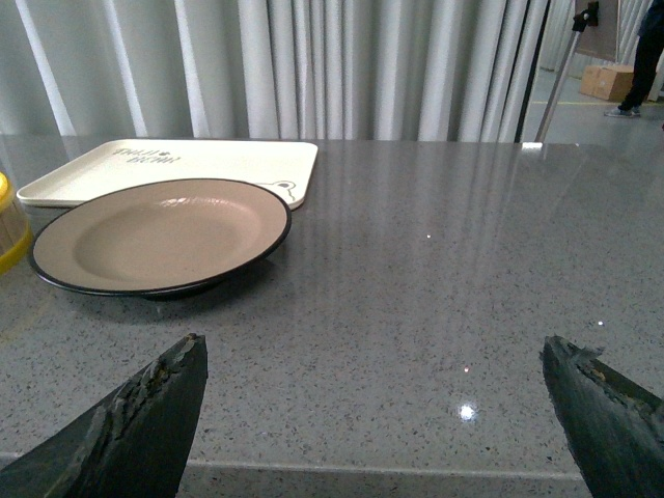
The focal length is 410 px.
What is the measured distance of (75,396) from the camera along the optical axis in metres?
0.271

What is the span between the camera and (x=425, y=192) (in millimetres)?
585

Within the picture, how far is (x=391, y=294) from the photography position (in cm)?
37.2

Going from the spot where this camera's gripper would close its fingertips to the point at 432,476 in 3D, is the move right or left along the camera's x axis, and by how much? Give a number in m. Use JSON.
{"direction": "right", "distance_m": 0.047}

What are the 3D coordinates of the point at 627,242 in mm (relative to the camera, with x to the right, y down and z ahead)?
(329, -13, 456)

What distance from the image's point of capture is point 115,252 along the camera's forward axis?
1.270 feet

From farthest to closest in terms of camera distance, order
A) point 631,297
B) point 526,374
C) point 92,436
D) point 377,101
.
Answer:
1. point 377,101
2. point 631,297
3. point 526,374
4. point 92,436

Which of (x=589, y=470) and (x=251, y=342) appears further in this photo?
(x=251, y=342)

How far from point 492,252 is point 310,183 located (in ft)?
0.948

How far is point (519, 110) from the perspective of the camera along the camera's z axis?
0.769 meters

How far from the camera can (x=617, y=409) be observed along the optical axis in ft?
0.251

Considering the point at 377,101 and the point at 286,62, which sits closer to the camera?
the point at 286,62

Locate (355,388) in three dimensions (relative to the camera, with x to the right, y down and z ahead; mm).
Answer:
(15, 91, 278)

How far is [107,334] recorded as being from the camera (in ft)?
1.064

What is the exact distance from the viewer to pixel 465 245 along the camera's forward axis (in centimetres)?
45.2

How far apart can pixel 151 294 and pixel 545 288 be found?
336mm

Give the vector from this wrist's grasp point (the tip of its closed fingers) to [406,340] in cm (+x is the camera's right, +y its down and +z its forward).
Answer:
(4.9, 4.5, 21.9)

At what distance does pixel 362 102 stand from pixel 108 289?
612 mm

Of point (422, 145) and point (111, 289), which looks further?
point (422, 145)

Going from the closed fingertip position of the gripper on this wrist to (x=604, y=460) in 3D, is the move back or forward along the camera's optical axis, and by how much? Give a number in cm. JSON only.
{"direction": "back", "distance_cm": 2.0}

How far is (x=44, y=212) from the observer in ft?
1.698

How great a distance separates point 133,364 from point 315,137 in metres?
0.602

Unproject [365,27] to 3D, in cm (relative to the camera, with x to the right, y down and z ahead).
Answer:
(5.7, -38.9, 70.5)

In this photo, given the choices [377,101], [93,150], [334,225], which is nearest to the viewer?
[334,225]

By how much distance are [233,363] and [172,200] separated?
238 millimetres

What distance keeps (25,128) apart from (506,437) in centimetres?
100.5

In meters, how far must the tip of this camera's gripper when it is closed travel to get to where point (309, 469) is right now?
0.162
